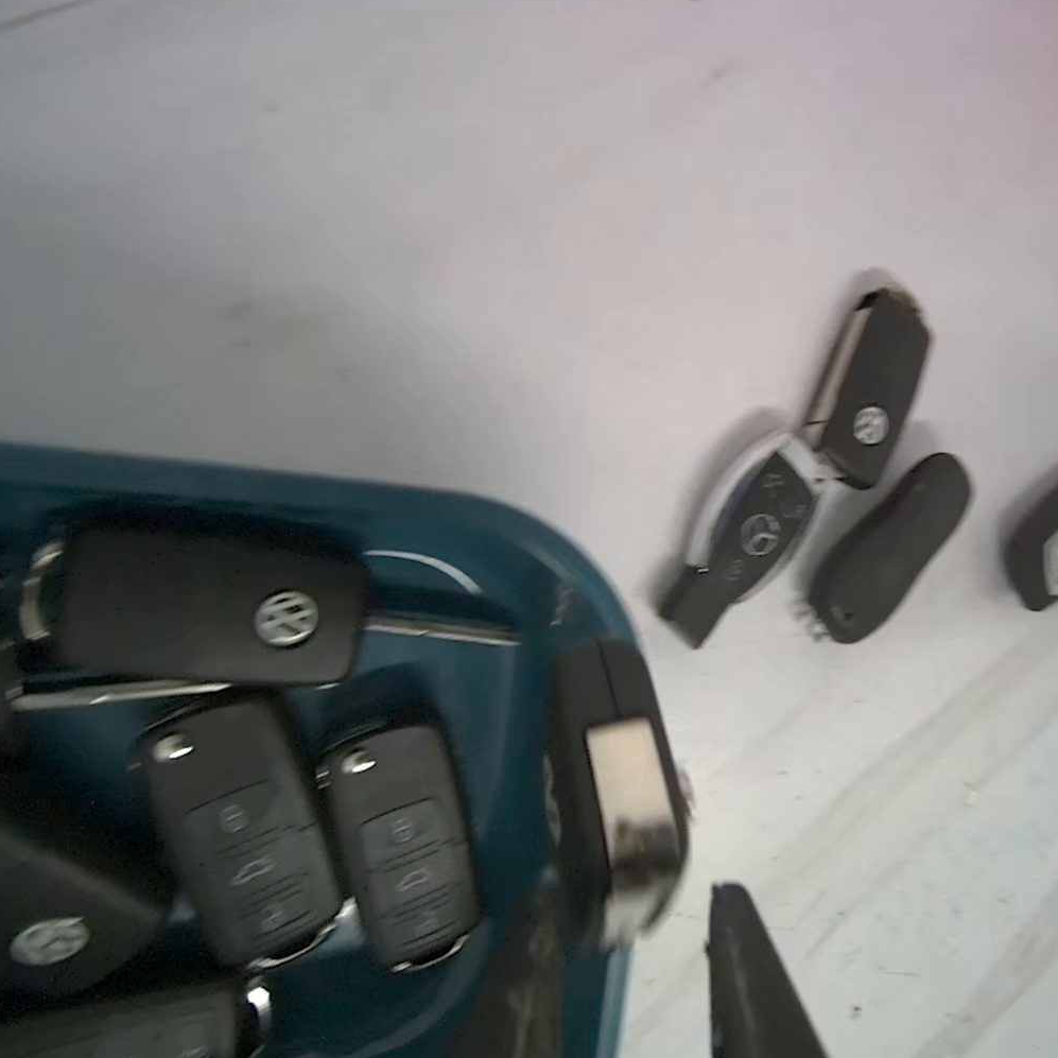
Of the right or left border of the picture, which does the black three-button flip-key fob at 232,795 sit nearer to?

left

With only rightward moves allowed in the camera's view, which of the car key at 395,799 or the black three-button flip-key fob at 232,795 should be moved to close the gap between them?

the black three-button flip-key fob

